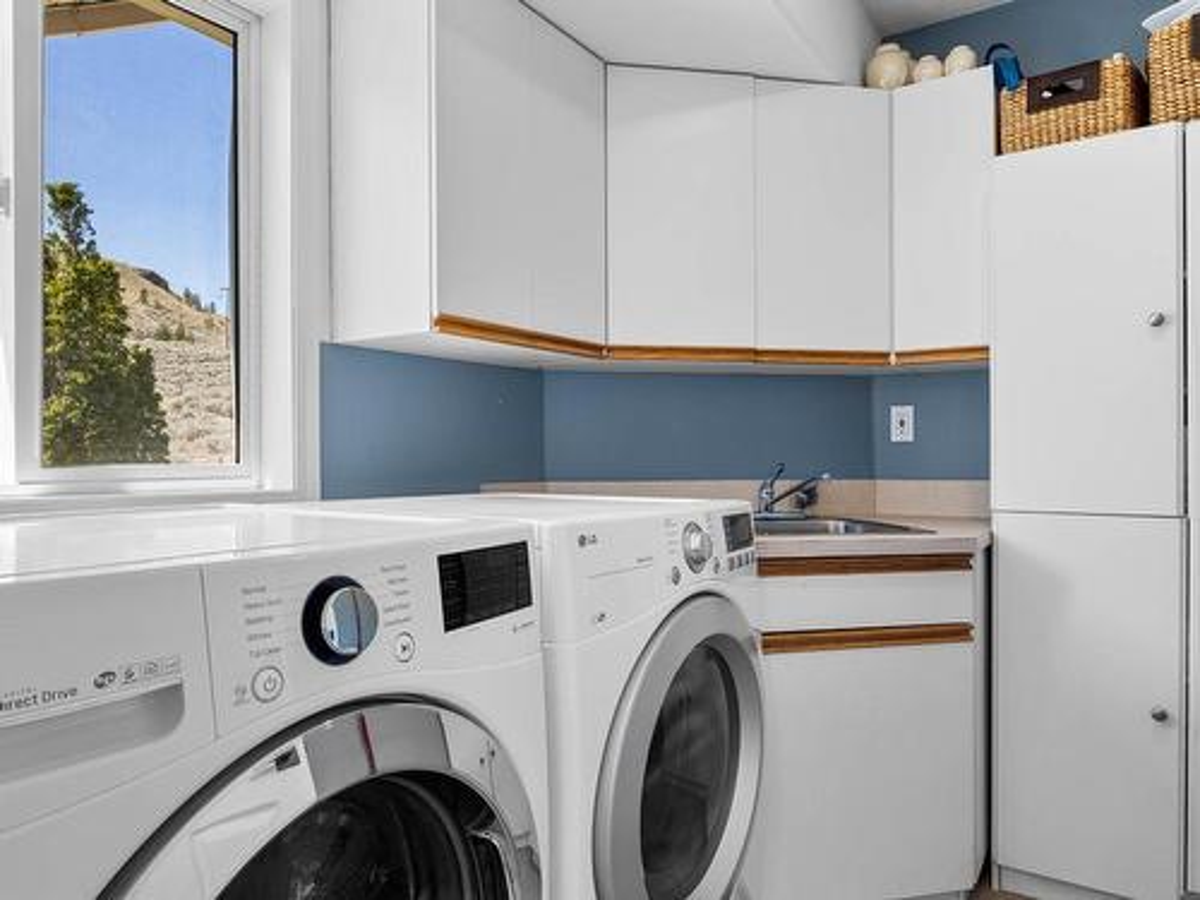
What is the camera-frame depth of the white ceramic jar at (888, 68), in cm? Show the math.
Edge pixels: (865, 67), (911, 67)
Physical span across the line of sight ~ 13.2 cm
Span in the image = 911 - 865 = 46 px
Focal length ~ 880 px
Distance from the camera = focal length * physical span / span in the image = 880 * 13.2 / 46 = 252.5 cm
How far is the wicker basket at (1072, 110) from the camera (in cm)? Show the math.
Edge pixels: (997, 119), (1146, 86)
Physical span across the line of sight ~ 37.3 cm
Span in the image = sqrt((1146 - 997)**2 + (119 - 86)**2) = 153 px
Distance from the camera = focal length * physical span / span in the image = 880 * 37.3 / 153 = 214.5 cm
